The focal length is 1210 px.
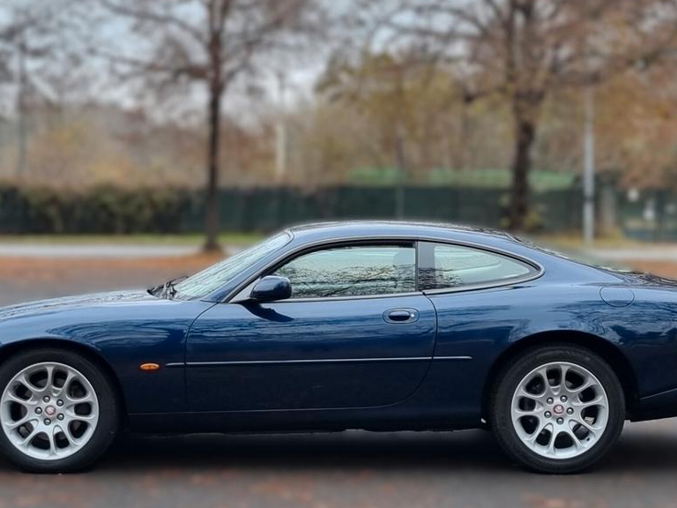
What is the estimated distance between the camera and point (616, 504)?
5551mm

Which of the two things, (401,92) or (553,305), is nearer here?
(553,305)

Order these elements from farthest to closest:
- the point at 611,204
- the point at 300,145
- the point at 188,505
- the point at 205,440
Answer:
1. the point at 300,145
2. the point at 611,204
3. the point at 205,440
4. the point at 188,505

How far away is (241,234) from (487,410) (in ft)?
153

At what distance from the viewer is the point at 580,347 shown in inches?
237

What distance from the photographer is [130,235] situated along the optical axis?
172 feet

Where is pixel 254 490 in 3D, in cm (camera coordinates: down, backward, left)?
(113, -576, 40)

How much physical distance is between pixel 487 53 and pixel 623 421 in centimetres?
2750

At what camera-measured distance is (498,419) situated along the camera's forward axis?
596 centimetres

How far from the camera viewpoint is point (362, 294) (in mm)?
6093

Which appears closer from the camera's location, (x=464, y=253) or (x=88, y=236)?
(x=464, y=253)

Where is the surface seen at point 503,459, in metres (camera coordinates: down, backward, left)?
(1.06, -6.25, -0.85)

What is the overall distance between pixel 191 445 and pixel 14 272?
21.2 metres

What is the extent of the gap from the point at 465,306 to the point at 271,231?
45.9 meters

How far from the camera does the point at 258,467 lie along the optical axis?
618cm

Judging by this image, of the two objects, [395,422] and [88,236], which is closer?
[395,422]

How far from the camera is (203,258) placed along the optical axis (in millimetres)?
33305

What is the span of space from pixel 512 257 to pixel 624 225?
44.7m

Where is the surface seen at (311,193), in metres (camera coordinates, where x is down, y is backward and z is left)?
(-2.58, -51.50, 1.15)

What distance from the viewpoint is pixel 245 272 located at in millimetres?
6133

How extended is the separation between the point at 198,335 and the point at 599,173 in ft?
164

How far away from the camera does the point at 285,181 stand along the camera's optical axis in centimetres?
5306

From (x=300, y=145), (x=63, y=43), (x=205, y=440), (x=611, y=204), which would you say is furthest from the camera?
(x=300, y=145)
